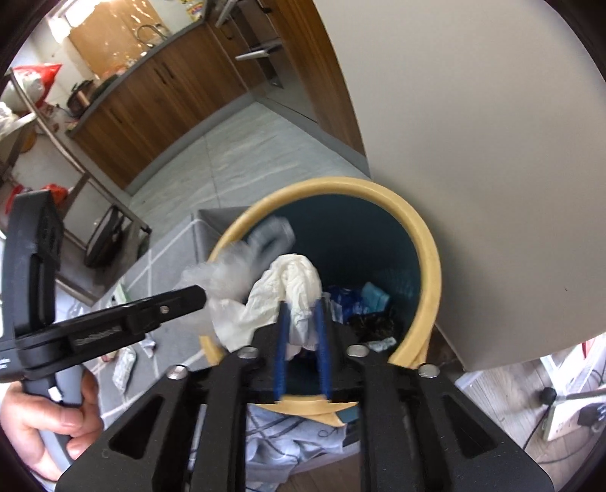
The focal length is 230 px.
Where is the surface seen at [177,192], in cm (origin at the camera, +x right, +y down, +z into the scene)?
(-65.8, -29.5, 105.4)

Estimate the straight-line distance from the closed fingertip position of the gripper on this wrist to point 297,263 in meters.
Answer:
0.029

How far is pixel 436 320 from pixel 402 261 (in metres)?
0.181

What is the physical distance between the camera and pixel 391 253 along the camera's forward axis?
11.11 inches

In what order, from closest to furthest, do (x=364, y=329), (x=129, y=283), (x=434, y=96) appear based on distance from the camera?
(x=434, y=96) → (x=364, y=329) → (x=129, y=283)

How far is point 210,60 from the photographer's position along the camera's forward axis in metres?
1.045

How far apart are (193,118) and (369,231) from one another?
62.60 inches

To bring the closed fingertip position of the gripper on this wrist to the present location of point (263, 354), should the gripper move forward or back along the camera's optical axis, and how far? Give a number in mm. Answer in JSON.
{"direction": "back", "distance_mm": 52}

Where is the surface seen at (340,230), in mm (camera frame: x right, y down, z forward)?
(51, -26, 321)

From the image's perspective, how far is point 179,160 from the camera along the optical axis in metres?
1.333

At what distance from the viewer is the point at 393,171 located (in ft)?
0.764

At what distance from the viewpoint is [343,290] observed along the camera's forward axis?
1.332 ft

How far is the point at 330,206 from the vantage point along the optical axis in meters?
0.290

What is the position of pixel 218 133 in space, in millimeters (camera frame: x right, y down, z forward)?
(-554, -749, 1300)

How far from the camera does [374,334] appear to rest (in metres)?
0.307

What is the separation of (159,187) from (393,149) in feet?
4.816

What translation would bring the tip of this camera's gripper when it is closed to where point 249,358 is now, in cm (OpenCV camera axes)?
(-1.9, 0.0, -5.9)

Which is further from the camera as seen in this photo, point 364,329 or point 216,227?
point 216,227

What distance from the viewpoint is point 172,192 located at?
3.548 ft

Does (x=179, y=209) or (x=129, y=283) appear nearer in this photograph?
(x=129, y=283)

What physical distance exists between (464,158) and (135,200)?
1836mm

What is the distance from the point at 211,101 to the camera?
127.2 centimetres

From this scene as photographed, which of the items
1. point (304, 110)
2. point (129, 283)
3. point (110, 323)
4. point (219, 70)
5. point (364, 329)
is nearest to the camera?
point (110, 323)

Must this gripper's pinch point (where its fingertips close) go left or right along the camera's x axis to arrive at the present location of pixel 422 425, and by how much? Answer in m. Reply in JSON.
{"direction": "right", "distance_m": 0.032}

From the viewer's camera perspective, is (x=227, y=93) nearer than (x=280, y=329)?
No

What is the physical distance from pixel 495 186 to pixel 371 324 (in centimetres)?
26.0

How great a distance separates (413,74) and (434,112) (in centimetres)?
3.0
